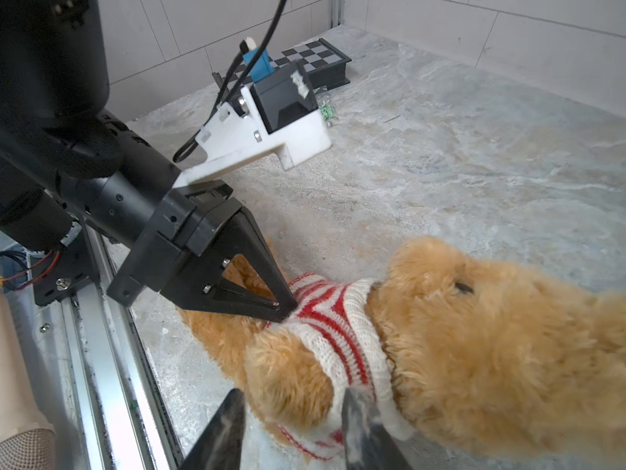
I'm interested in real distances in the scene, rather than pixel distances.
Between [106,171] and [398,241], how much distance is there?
292mm

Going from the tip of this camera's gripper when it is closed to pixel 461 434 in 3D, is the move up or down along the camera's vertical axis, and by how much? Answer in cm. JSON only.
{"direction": "down", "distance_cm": 2.8}

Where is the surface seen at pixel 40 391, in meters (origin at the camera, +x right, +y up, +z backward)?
(-0.272, -0.145, -0.227)

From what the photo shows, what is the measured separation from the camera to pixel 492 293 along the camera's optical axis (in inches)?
5.18

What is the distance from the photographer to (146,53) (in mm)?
549

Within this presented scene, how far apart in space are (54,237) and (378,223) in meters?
0.419

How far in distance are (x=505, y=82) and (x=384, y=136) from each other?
0.264m

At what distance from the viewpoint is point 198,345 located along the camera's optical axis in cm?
25.9

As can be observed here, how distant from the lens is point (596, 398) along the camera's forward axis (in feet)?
0.345

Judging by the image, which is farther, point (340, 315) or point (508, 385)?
point (340, 315)

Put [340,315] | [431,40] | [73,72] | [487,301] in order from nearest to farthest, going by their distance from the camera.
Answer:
[73,72] < [487,301] < [340,315] < [431,40]

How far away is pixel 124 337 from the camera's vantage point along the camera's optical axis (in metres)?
0.262

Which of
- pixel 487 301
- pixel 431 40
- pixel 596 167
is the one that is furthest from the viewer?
pixel 431 40

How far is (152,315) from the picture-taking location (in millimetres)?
279

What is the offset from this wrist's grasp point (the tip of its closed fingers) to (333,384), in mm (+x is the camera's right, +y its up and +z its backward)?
(20, -11, -34)

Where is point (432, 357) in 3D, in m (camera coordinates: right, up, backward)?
(0.056, -0.055, -0.129)

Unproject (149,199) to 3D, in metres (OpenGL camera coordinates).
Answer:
(-0.090, 0.018, -0.137)

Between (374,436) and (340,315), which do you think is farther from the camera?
(340,315)

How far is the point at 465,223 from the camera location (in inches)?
13.45

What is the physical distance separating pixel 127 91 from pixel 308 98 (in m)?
0.617

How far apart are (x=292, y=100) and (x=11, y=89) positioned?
11.7cm

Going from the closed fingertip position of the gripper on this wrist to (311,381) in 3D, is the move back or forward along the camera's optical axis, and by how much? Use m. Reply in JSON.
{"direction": "forward", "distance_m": 0.032}

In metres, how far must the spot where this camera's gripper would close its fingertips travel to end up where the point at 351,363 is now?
0.049

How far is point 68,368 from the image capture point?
0.241 meters

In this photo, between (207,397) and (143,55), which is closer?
(207,397)

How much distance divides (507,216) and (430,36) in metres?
0.476

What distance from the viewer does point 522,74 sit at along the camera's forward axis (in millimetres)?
544
